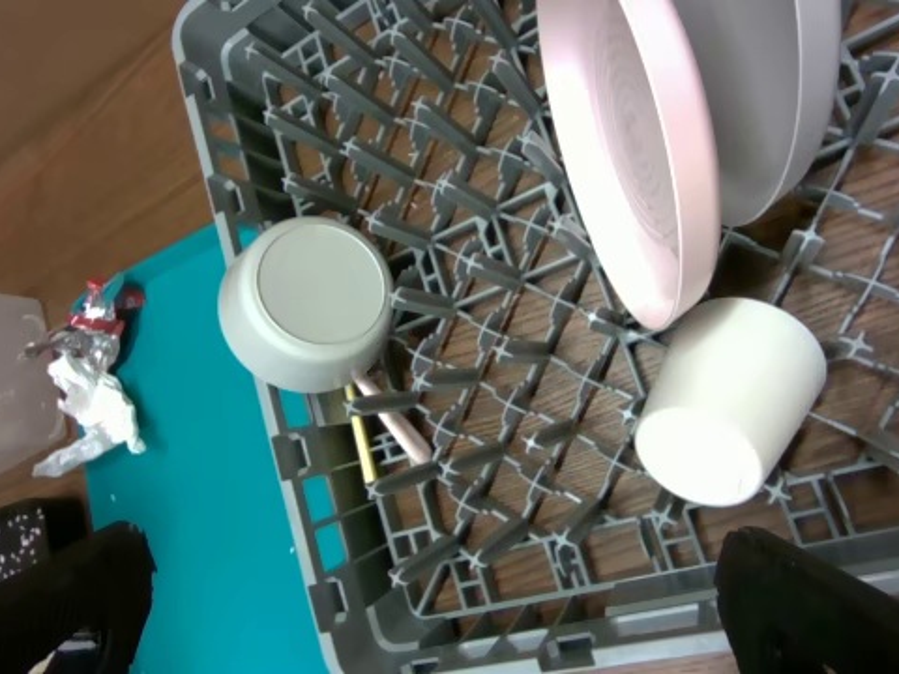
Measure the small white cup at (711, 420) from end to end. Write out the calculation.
Real size ≈ 10.2 cm
Edges: (670, 491), (777, 309)
Size in the image = sqrt((777 - 670)^2 + (491 - 309)^2) = 211 px
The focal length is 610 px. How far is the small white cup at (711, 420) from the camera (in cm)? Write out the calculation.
Depth = focal length * real size / size in the image = 610 * 10.2 / 211 = 29.5 cm
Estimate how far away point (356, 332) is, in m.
0.381
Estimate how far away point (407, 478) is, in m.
0.402
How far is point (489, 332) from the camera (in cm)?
41.6
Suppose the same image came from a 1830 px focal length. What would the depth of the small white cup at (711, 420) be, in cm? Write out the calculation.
Depth = focal length * real size / size in the image = 1830 * 10.2 / 211 = 88.5 cm
